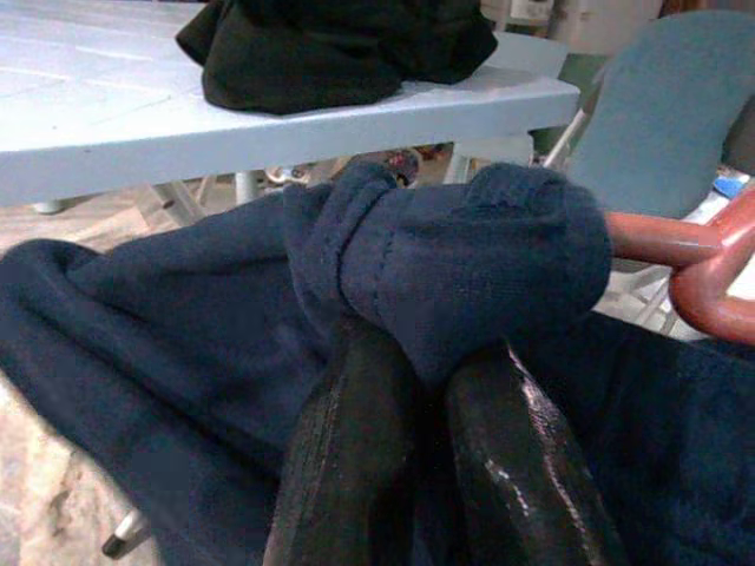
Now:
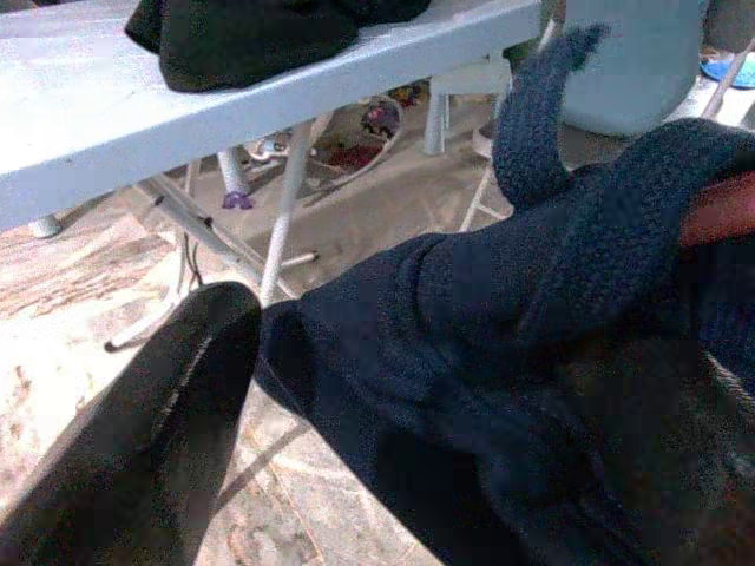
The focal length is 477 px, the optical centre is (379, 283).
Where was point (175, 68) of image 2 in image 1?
[216, 83]
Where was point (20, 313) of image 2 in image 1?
hidden
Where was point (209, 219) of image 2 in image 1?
hidden
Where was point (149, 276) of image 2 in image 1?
hidden
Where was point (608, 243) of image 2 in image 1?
moved
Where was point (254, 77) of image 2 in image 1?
[291, 107]
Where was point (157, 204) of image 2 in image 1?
[165, 207]
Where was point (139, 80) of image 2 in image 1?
[179, 87]
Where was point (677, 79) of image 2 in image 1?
[691, 190]
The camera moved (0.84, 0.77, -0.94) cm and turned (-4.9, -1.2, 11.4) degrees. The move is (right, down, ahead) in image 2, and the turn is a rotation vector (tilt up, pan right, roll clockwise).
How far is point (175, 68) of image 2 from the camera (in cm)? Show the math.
Match in image 1: (216, 83)
Lens distortion: small
Corrected for the turn = (216, 83) rotated by (4.9, 1.2, -11.4) degrees = (180, 72)
Shift in x = 180 - 175 = 5 px, too small to triangulate
Depth: about 42.9 cm
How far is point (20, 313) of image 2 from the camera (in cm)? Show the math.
Match in image 1: hidden, so can't triangulate
Depth: about 134.4 cm
